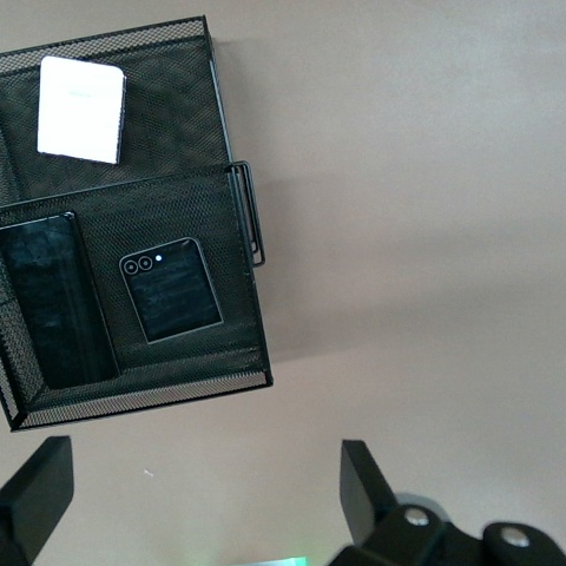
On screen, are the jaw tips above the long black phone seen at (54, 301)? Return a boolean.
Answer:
False.
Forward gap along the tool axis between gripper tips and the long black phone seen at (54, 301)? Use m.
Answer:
0.241 metres forward.
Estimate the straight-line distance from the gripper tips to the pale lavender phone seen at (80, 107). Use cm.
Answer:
Estimated at 36.2 centimetres.
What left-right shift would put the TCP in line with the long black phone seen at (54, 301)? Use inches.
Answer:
Around 5.9 inches left.
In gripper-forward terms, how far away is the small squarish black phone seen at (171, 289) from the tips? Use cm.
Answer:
24.7 centimetres from the fingertips.
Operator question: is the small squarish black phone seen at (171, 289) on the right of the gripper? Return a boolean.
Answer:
false
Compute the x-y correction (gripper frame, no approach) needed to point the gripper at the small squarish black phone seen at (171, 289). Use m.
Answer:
The gripper should go 0.049 metres left and 0.027 metres up.
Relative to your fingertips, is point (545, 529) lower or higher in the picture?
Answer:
Point (545, 529) is lower in the picture.
